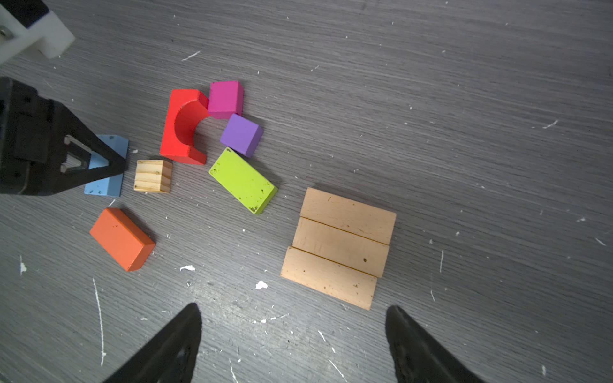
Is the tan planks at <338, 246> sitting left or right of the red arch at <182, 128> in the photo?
Right.
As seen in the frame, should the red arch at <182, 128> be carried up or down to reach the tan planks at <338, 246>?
Down.
